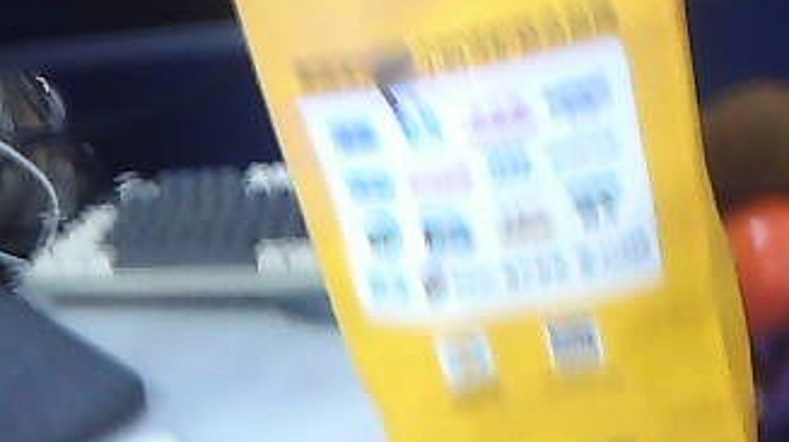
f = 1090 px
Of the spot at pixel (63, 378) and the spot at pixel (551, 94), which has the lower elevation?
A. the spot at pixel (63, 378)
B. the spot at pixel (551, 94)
A
